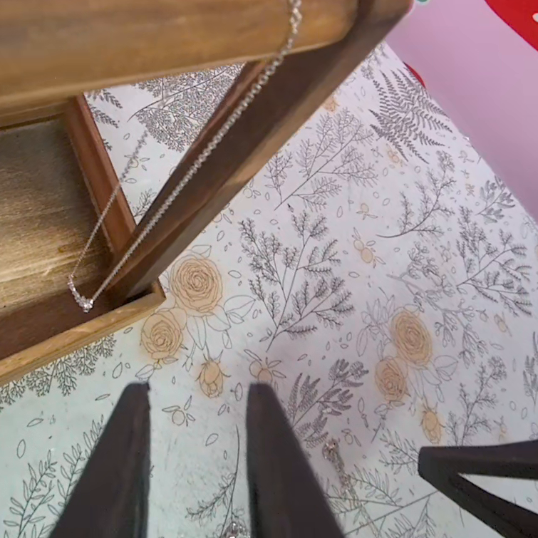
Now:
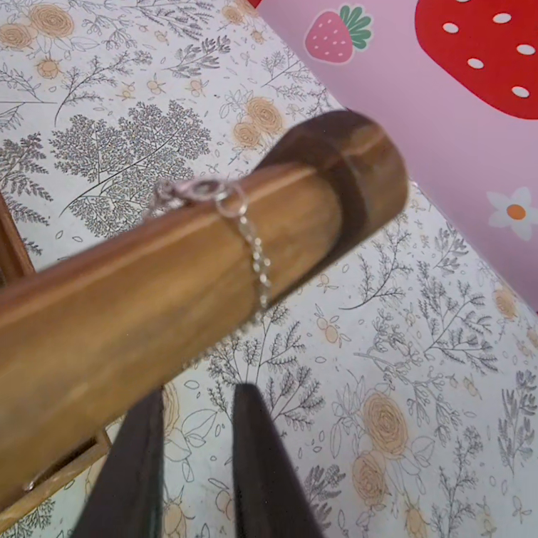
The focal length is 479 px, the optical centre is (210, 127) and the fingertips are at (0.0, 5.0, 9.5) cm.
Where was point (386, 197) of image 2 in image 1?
out of view
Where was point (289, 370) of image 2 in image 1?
[324, 277]
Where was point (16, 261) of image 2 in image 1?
[93, 148]
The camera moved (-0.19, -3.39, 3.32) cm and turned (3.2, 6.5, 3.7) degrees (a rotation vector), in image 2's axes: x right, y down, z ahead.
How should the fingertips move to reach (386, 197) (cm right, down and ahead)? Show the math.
In image 1: out of view, so can't triangulate
Estimated depth ~ 7.5 cm
Right of the camera = (x - centre x) * depth / focal length = (386 - 210) * 7.5 / 479 = 2.8 cm
Down from the camera = (y - centre y) * depth / focal length = (197 - 127) * 7.5 / 479 = 1.1 cm
From the fingertips = (right, down, depth) - fingertips = (2.8, 1.1, 7.5) - (0.0, 5.0, 9.5) = (2.8, -3.9, -2.0) cm
Between the fingers? no
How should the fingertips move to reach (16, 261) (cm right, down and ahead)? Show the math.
In image 1: (93, 148)
Lens distortion: small, but non-square pixels can throw off triangulation
Estimated depth ~ 25.7 cm
Right of the camera ~ -10.4 cm
Down from the camera ~ 6.7 cm
From the fingertips = (right, down, depth) - fingertips = (-10.4, 6.7, 25.7) - (0.0, 5.0, 9.5) = (-10.4, 1.7, 16.2) cm
Between the fingers? no
